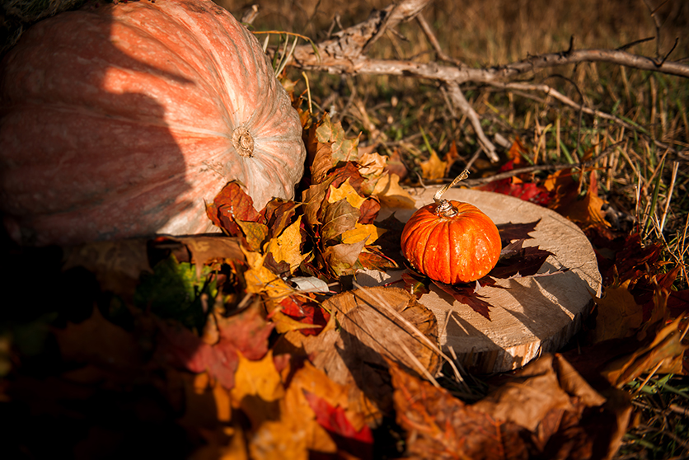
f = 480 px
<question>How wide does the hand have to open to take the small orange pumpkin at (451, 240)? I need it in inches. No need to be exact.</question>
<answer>Best guess: 4 inches.</answer>
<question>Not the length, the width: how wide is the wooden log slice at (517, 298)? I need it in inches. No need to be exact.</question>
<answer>Just about 9 inches.</answer>
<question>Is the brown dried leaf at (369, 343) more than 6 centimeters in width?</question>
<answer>Yep.</answer>
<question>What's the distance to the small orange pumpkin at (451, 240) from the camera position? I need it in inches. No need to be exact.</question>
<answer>Somewhere near 19 inches.</answer>
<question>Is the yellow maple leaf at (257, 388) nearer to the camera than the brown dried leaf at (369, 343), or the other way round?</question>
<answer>Going with the yellow maple leaf.</answer>
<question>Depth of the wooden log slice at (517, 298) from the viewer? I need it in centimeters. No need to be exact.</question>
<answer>The wooden log slice at (517, 298) sits about 49 centimeters away.</answer>
